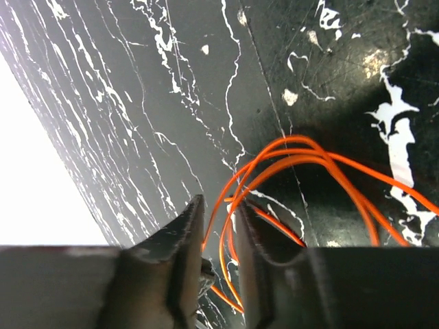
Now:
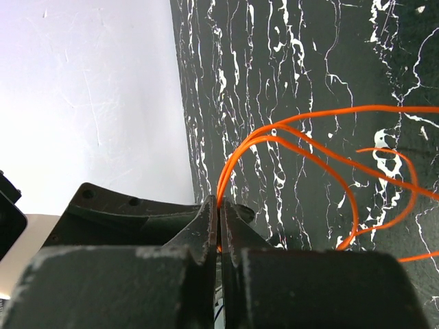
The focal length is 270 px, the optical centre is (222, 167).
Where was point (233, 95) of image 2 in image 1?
[91, 150]
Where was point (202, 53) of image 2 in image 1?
[46, 101]
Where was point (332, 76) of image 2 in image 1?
[159, 134]
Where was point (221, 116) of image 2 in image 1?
[92, 173]
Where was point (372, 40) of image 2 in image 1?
[175, 90]
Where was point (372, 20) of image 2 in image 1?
[165, 63]
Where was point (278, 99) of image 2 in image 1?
[126, 158]
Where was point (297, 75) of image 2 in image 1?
[129, 131]
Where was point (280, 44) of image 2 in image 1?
[99, 93]
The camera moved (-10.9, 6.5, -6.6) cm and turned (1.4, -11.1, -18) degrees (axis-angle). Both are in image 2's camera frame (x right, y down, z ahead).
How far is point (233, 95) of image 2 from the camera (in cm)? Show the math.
In image 1: (91, 150)
Lens distortion: small
Without the rotation = (91, 150) rotated by (-1.4, 11.1, 18) degrees = (160, 128)
Shift in x = 160 - 233 = -73 px
Pixels from centre = 160 - 222 = -62 px
Depth = (focal length * move right - pixels from centre * move ahead) / shift = (270 * (-10.9) - (-62) * (-6.6)) / (-73) = (-2943 - 409.2) / (-73) = -3352.2 / (-73) = 45.9 cm
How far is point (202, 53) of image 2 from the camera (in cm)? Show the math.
In image 1: (46, 101)
Lens distortion: small
Without the rotation = (46, 101) rotated by (-1.4, 11.1, 18) degrees = (137, 75)
Shift in x = 137 - 202 = -65 px
Pixels from centre = 137 - 222 = -85 px
Depth = (focal length * move right - pixels from centre * move ahead) / shift = (270 * (-10.9) - (-85) * (-6.6)) / (-65) = (-2943 - 561) / (-65) = -3504 / (-65) = 53.9 cm
